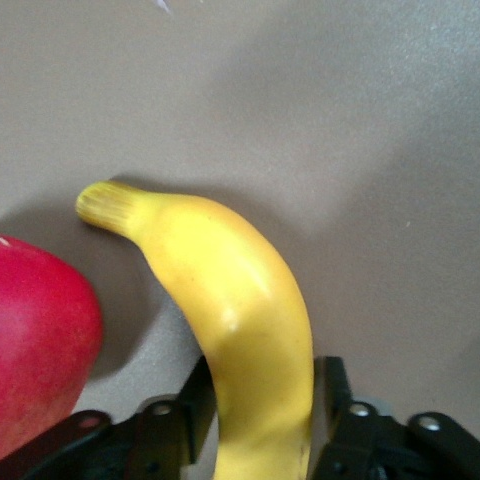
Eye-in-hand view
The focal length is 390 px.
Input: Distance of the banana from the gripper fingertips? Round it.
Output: 6 cm
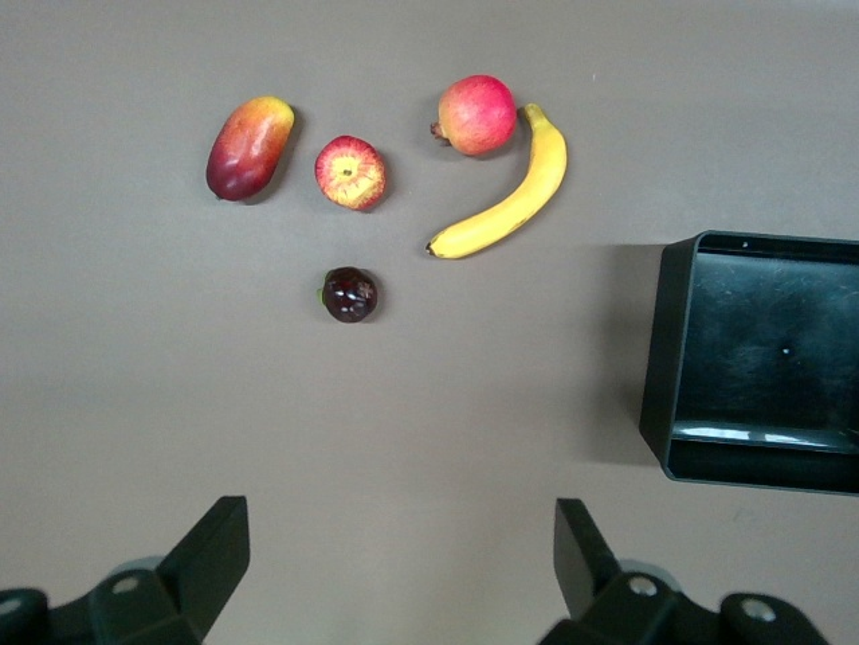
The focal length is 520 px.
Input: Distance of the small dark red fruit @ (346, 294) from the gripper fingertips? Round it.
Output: 40 cm
